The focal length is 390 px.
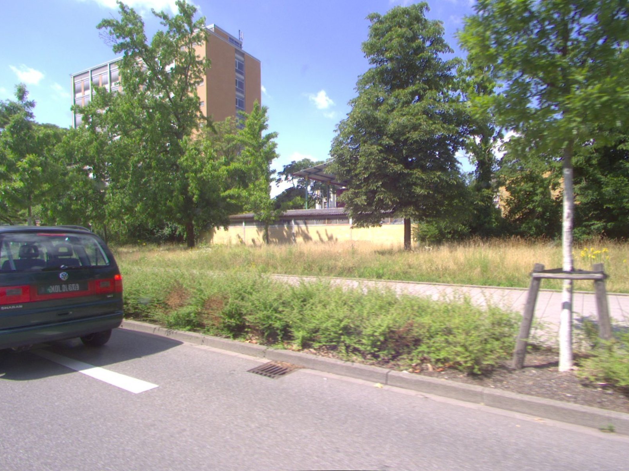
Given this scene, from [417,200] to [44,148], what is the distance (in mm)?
13538

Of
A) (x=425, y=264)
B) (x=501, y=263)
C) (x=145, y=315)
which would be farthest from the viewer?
(x=425, y=264)

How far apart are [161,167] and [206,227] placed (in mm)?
12975

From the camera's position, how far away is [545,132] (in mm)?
4283

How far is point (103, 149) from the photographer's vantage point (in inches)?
880

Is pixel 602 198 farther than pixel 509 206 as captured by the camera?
No

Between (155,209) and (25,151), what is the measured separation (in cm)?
1158

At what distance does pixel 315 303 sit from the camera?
18.3ft

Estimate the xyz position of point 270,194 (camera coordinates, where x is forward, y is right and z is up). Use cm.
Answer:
(2093, -233, 210)

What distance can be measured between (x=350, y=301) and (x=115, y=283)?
3299 millimetres

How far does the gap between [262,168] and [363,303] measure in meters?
16.5

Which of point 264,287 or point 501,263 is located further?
point 501,263

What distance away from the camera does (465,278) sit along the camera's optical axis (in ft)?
35.2

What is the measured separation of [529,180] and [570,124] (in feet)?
63.0

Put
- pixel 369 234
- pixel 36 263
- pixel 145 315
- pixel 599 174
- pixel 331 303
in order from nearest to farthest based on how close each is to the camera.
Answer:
pixel 331 303, pixel 36 263, pixel 145 315, pixel 599 174, pixel 369 234

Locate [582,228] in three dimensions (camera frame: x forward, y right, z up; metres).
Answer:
(17.68, 12.81, 0.31)

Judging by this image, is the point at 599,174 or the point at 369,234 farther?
the point at 369,234

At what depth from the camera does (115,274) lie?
18.4 ft

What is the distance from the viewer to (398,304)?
5276mm

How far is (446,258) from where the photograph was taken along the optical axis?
45.6 feet

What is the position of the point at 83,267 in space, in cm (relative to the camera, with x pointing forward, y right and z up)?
(617, -354, -48)

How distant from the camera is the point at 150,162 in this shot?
24906 mm

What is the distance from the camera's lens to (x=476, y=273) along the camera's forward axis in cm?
1068
